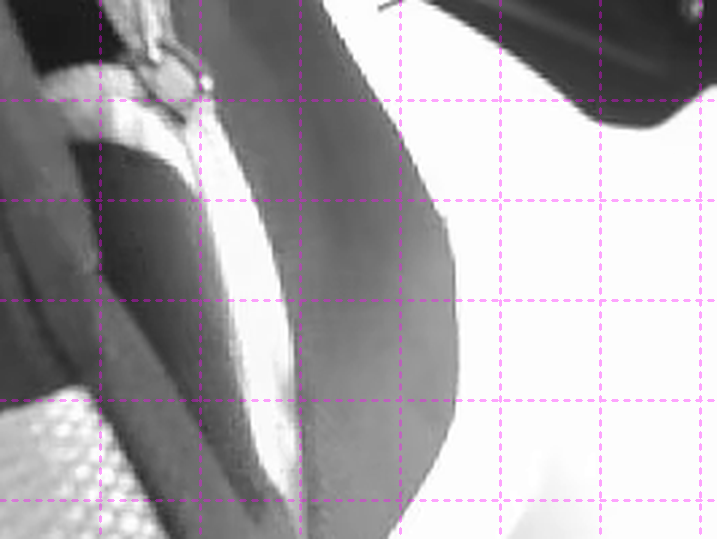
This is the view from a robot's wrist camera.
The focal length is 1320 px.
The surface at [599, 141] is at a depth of seven hundred thirty-seven millimetres.
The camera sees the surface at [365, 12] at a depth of seven hundred sixteen millimetres.
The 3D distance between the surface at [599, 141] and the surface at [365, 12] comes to one hundred forty-three millimetres.
